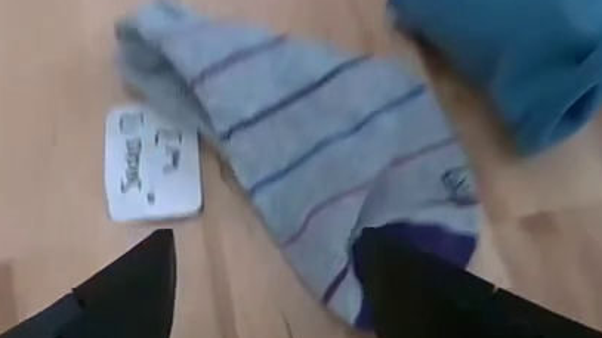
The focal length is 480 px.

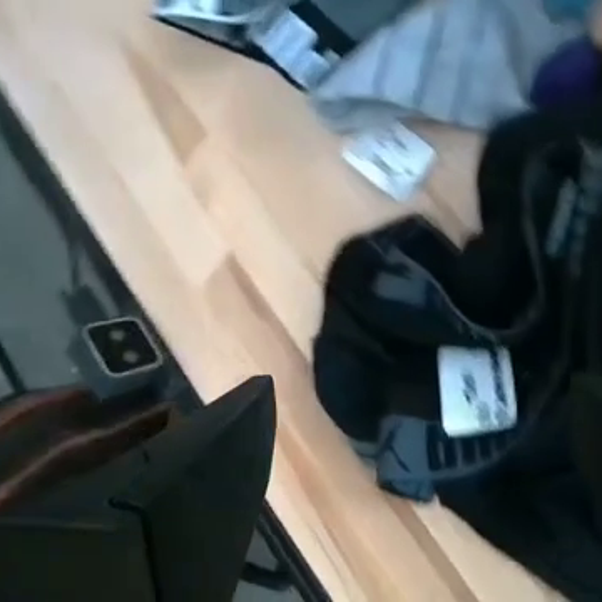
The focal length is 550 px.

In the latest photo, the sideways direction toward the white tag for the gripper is right.
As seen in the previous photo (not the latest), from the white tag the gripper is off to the right.
